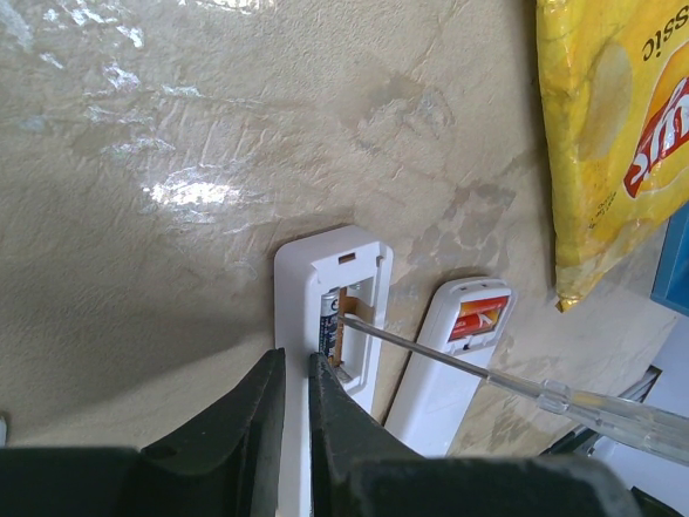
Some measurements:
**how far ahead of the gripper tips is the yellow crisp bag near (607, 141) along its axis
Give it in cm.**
10.6

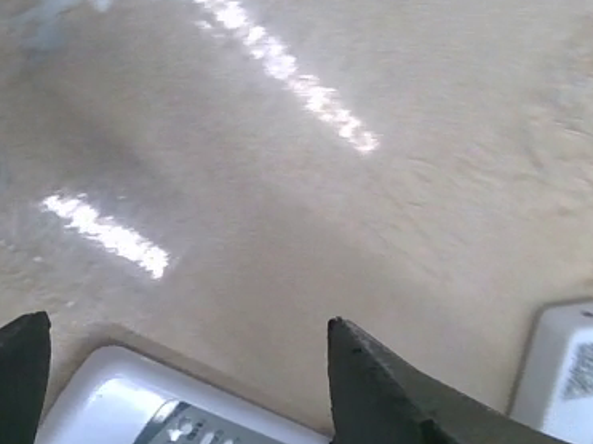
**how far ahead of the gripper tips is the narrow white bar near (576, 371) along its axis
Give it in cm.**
4.4

